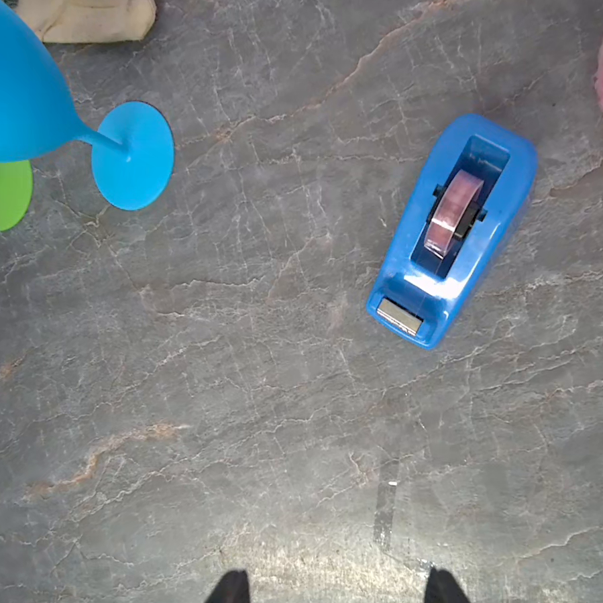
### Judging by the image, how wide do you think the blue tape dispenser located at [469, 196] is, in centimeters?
5.2 cm

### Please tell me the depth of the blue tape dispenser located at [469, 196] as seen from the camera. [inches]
9.0 in

